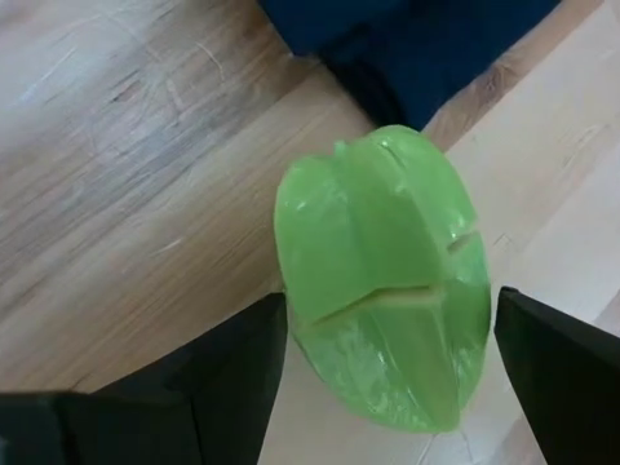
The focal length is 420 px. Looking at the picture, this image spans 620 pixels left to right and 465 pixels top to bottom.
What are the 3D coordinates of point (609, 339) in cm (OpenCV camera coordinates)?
(5.5, 1.9, 7.1)

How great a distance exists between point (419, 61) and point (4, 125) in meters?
0.10

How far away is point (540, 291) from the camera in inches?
5.54

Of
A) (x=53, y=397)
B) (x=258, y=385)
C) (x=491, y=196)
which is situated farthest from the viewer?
(x=491, y=196)

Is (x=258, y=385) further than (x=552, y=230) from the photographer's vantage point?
No

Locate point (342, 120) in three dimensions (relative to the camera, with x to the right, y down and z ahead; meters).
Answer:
(0.010, -0.033, 0.122)

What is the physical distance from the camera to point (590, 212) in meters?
0.15

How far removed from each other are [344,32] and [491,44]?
5.6 centimetres

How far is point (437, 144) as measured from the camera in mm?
130

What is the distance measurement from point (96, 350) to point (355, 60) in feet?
0.32

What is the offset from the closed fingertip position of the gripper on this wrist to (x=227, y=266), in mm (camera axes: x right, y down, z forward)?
(-42, -11, 7)

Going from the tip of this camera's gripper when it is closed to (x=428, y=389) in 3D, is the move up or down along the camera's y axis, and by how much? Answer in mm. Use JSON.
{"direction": "down", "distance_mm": 18}

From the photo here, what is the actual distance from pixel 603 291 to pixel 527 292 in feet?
0.12

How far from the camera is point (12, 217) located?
0.338 feet

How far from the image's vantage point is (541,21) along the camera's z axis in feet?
0.44

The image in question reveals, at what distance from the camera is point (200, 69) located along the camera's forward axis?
0.11m

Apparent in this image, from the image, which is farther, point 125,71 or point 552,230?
point 552,230

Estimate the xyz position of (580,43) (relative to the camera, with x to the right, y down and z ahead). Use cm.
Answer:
(9.9, -6.9, 14.4)

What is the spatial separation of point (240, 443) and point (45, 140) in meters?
0.08

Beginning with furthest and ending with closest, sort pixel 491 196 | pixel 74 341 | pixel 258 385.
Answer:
pixel 491 196
pixel 74 341
pixel 258 385

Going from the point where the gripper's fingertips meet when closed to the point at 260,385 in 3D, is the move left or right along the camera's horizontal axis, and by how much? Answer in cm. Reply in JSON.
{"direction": "left", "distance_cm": 3.1}

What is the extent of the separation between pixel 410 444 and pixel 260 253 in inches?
3.05

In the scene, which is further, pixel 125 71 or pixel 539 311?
pixel 125 71

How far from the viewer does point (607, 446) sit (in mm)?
61

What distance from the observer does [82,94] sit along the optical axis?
10.6cm

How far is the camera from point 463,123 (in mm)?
132

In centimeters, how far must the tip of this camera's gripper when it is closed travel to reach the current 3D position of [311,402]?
3.8
